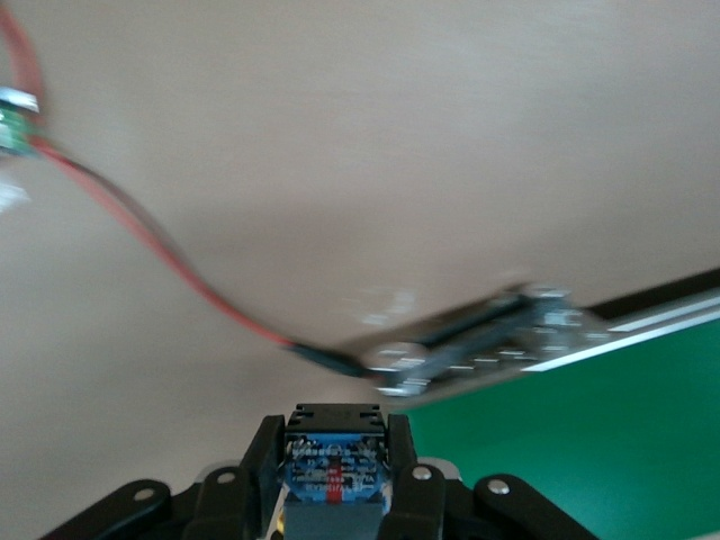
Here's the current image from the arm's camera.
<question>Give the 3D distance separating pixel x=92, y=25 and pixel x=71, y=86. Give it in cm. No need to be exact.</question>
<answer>about 4 centimeters</answer>
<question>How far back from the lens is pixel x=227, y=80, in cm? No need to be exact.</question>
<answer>about 25 centimeters</answer>
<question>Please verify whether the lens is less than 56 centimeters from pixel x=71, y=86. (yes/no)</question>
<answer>yes</answer>
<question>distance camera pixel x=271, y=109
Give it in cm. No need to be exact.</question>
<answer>about 26 centimeters</answer>
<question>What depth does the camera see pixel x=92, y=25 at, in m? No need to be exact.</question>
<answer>about 0.24 meters</answer>
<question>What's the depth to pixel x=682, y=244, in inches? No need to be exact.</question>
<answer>about 12 inches</answer>
